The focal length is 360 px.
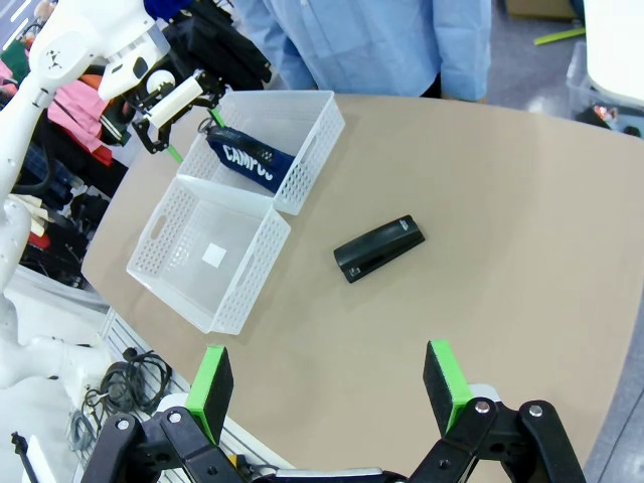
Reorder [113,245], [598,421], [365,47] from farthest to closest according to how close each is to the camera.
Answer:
[113,245], [365,47], [598,421]

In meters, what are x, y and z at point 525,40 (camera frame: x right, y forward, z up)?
(1.118, 1.558, 1.146)

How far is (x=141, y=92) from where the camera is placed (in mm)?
414

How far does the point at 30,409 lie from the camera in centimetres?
143.8

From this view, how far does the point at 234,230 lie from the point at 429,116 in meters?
0.39

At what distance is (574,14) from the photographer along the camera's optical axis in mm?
1377

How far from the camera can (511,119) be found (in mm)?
472

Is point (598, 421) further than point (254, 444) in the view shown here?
No

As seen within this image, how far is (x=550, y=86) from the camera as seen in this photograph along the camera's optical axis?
140.3 centimetres

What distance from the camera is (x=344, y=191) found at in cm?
56.5

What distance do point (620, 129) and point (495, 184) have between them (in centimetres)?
77.3

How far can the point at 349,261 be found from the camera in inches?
18.13

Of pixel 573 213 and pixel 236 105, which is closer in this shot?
pixel 573 213

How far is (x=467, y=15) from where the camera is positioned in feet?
1.44

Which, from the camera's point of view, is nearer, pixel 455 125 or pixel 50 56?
pixel 50 56

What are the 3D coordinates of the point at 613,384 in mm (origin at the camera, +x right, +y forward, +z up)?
(324, 294, -152)

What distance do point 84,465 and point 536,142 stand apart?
1351 millimetres

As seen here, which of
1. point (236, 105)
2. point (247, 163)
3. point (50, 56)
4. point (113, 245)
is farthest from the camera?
point (113, 245)

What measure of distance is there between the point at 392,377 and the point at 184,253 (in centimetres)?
47.2

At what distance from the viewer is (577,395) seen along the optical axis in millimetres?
312

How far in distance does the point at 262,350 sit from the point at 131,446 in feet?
1.48

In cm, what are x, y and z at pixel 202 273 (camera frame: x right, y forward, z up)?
(-21.9, 64.5, -4.4)

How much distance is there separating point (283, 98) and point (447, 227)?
385 millimetres
